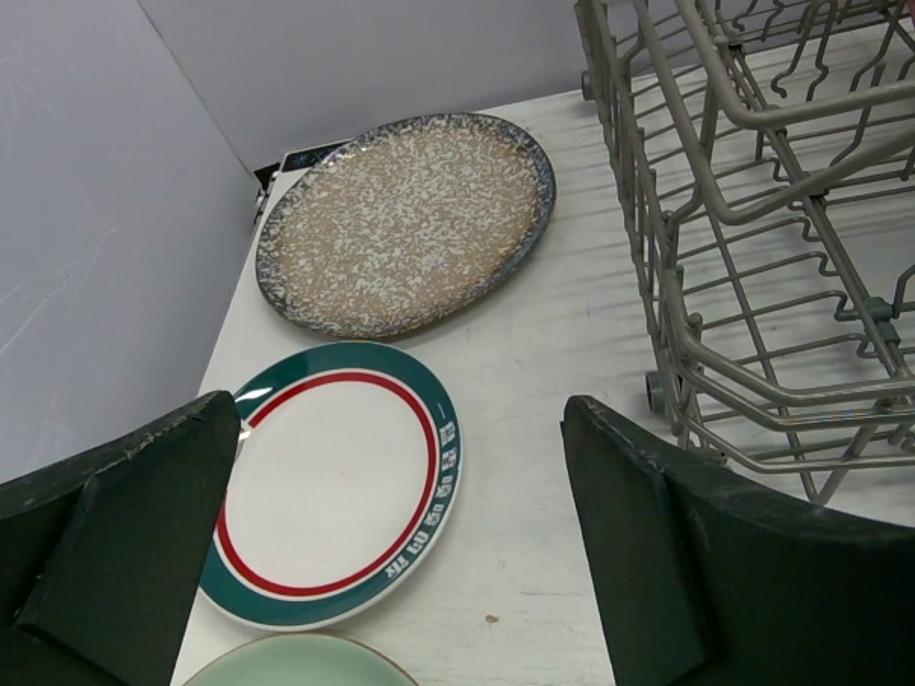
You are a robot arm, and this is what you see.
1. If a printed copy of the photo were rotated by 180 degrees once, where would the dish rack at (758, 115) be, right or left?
Left.
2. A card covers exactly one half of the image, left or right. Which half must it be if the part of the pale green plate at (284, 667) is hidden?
Left.
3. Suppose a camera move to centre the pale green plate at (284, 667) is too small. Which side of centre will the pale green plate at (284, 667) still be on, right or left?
Left.
